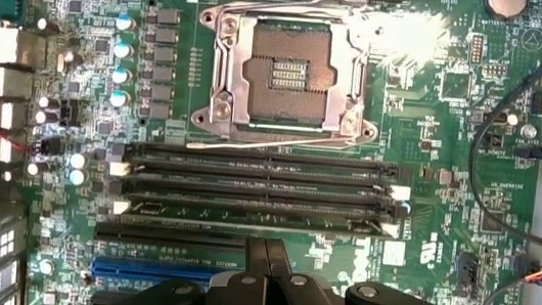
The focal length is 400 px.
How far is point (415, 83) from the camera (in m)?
0.221
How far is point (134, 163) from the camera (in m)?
0.221
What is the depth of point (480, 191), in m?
0.222
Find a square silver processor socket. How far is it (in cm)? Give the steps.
Pixel: (286, 81)
Edges: (213, 78), (365, 70)
Span in pixels = √((365 - 213)² + (78 - 70)²) = 152 px
True span ≈ 8.3 cm
Distance from the camera = focal length × true span / span in pixels = 400 × 8.3 / 152 = 21.8 cm
